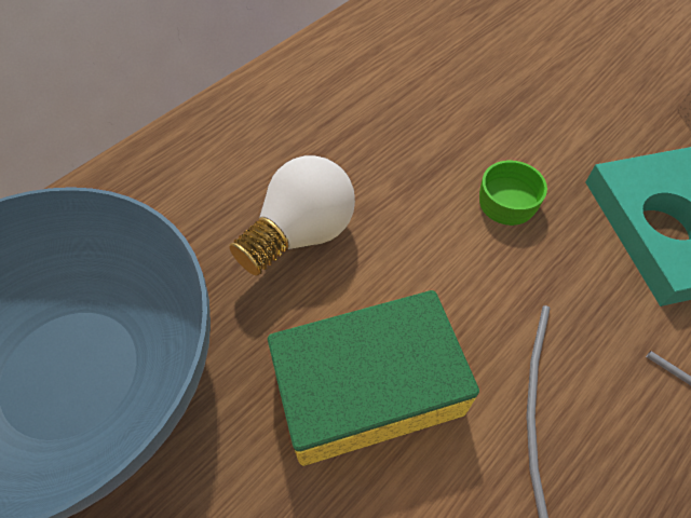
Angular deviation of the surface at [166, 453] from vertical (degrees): 90°
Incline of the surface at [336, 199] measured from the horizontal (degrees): 50°
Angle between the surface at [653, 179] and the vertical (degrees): 90°
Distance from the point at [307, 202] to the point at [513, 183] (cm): 15.5 centimetres
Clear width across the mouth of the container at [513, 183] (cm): 3.9 centimetres
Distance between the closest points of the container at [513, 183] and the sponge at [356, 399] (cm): 8.9 centimetres
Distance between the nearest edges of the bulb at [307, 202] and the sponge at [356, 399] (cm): 4.5 centimetres
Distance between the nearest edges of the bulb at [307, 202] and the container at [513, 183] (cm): 8.7 centimetres
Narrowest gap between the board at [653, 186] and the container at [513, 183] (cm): 4.0 centimetres
